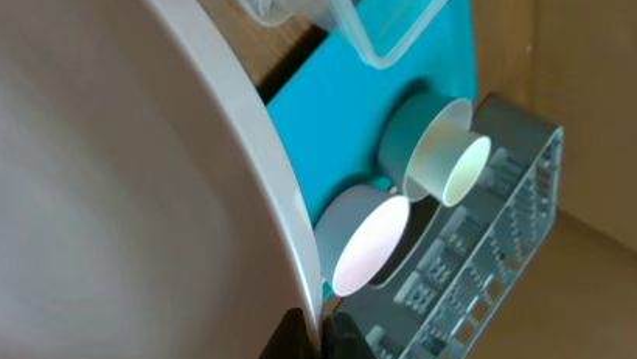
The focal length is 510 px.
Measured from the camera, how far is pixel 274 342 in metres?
0.08

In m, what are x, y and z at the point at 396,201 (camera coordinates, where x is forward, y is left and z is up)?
(0.504, -0.078, -0.021)

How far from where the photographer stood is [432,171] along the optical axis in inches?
18.53

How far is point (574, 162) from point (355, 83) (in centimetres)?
69.0

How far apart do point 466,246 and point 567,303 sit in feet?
2.12

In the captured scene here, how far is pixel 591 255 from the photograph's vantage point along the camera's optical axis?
1167 mm

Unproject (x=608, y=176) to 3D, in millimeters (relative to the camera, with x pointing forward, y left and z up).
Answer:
(911, -525, 6)

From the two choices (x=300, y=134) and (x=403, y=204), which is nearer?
(x=300, y=134)

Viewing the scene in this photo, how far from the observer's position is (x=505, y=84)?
0.73 meters

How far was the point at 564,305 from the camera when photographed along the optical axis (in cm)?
115.8

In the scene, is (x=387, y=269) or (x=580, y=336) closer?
(x=387, y=269)

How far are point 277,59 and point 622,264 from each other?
1092 mm

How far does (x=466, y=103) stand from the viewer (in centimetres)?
51.5

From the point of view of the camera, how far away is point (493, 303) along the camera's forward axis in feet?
3.49

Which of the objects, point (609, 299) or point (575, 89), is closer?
point (575, 89)

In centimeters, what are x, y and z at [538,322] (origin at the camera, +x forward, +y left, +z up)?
(116.9, -50.3, -32.6)

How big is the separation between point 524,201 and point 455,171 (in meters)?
0.43

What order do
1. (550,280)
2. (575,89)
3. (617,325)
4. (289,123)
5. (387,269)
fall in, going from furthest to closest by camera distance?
(550,280) > (617,325) > (575,89) > (387,269) > (289,123)

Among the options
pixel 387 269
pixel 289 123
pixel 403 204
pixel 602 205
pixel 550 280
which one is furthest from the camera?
pixel 550 280

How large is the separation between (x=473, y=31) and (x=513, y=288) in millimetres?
857

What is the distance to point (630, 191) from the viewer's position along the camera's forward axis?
0.90 metres

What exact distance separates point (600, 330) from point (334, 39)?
1.05 m

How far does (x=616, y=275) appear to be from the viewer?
113.4cm
